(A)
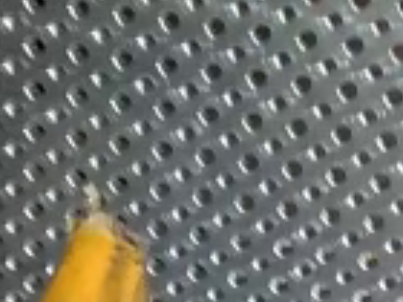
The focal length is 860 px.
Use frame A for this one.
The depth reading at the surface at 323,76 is 37cm.
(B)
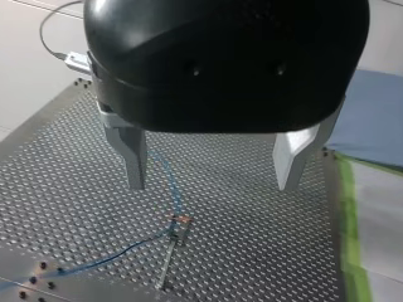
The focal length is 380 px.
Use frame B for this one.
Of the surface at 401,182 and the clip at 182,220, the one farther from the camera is the surface at 401,182.
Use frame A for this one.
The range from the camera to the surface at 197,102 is 39cm.
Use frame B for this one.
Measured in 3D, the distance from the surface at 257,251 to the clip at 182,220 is 16cm.
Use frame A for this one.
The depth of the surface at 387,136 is 38cm.
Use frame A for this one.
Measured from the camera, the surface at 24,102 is 40cm away.
